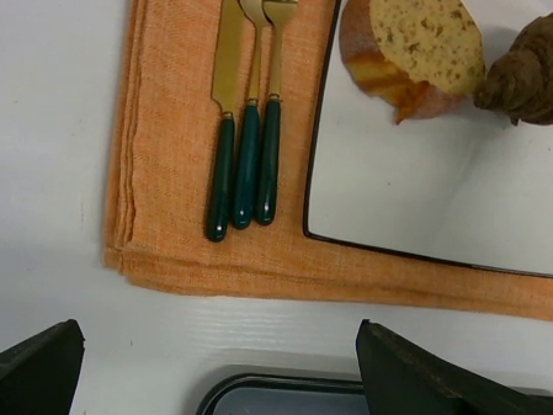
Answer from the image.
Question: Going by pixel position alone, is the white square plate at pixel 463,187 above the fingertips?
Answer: yes

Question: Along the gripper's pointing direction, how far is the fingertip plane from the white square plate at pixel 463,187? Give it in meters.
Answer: 0.194 m

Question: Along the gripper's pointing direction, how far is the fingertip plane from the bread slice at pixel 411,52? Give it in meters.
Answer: 0.227 m

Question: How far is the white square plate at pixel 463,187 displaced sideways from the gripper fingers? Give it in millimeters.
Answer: right 175 mm

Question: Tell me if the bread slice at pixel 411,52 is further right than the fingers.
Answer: yes

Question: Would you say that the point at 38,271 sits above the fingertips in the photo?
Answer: yes

